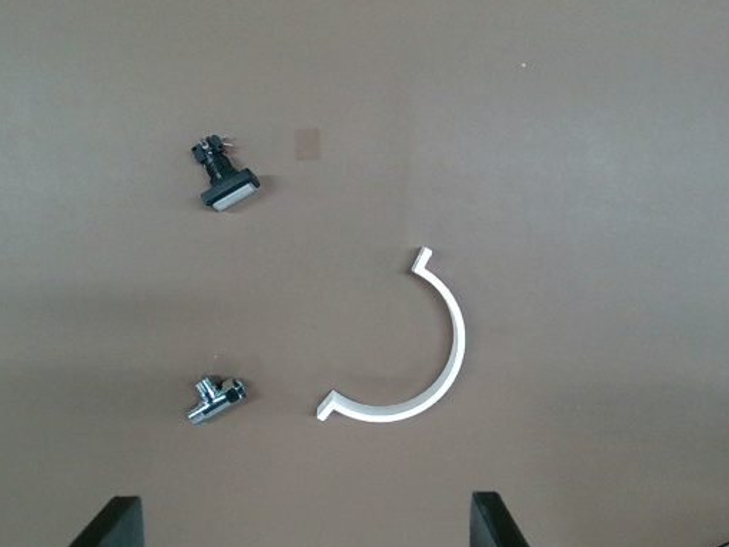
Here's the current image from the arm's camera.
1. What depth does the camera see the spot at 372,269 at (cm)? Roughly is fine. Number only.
54
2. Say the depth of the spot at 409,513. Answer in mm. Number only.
563
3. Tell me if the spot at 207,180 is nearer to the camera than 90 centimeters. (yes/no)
yes
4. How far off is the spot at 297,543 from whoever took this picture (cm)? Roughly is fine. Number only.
56
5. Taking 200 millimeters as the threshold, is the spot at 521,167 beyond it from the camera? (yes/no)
yes
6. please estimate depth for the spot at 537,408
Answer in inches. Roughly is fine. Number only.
22
